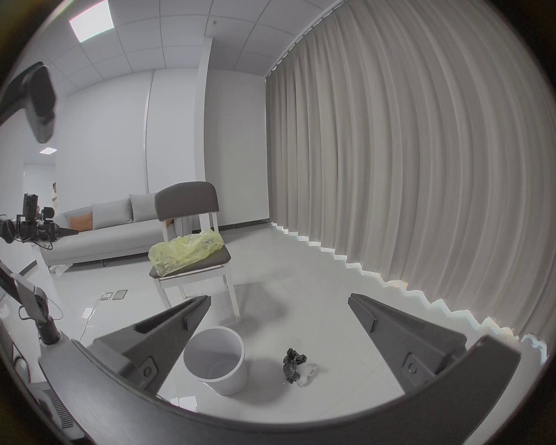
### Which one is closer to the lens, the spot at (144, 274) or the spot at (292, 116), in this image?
spot at (144, 274)

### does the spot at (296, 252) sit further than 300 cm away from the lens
Nope

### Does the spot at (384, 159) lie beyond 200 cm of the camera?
Nope

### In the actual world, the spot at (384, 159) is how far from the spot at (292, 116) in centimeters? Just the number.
144.6

